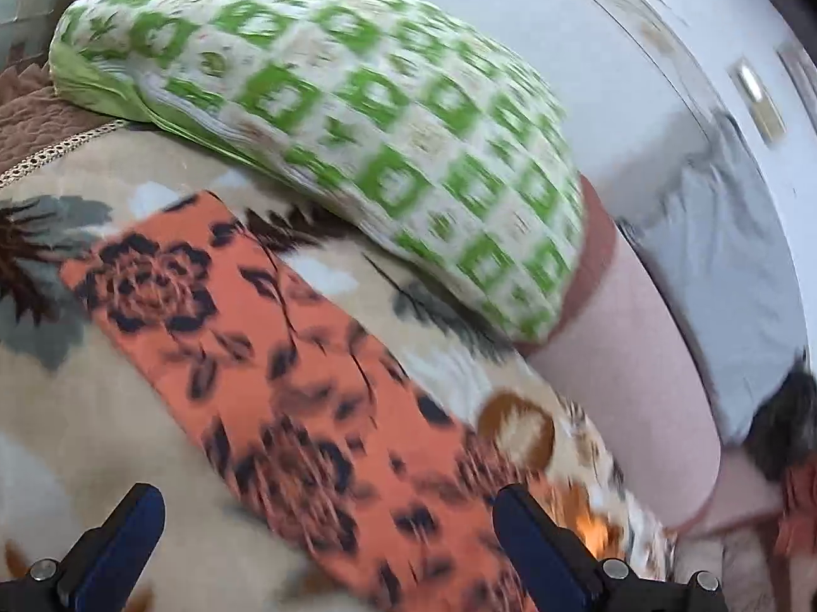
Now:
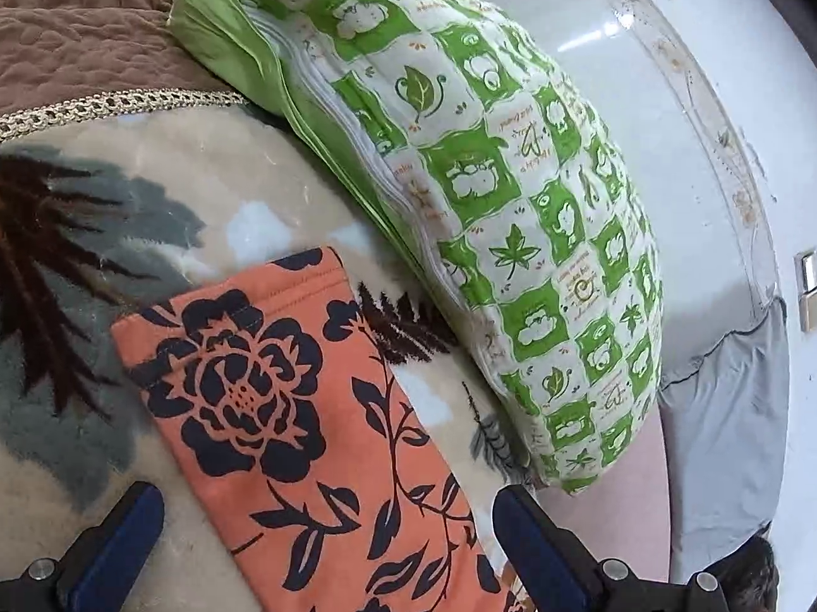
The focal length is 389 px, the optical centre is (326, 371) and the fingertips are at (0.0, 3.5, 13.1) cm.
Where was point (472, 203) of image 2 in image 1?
[289, 117]
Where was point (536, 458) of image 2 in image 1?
[479, 310]
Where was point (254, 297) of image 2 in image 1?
[150, 234]
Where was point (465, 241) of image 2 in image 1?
[296, 145]
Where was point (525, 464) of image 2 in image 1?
[481, 324]
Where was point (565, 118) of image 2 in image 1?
[356, 21]
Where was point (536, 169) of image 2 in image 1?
[332, 70]
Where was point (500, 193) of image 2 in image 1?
[308, 100]
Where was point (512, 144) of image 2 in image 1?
[301, 63]
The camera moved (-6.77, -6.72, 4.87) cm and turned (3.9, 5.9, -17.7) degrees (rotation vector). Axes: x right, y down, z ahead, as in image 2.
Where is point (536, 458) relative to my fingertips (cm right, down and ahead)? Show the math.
Same point in image 1: (479, 310)
Lens distortion: too large to triangulate
Depth: about 27.7 cm
Right of the camera: about 17.1 cm
Down from the camera: about 7.0 cm
From the fingertips = (right, down, depth) - fingertips = (17.1, 7.0, 27.7) - (0.0, 3.5, 13.1) = (17.1, 3.5, 14.6) cm
If I closed now, would that point be between the fingertips? no
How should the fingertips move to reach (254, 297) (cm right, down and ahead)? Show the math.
Same point in image 1: (150, 234)
Lens distortion: too large to triangulate
Depth: about 14.5 cm
Right of the camera = (x - centre x) * depth / focal length = (254 - 326) * 14.5 / 389 = -2.7 cm
Down from the camera = (y - centre y) * depth / focal length = (297 - 371) * 14.5 / 389 = -2.8 cm
From the fingertips = (right, down, depth) - fingertips = (-2.7, -2.8, 14.5) - (0.0, 3.5, 13.1) = (-2.7, -6.3, 1.4) cm
If I closed now, would that point be between the fingertips? no
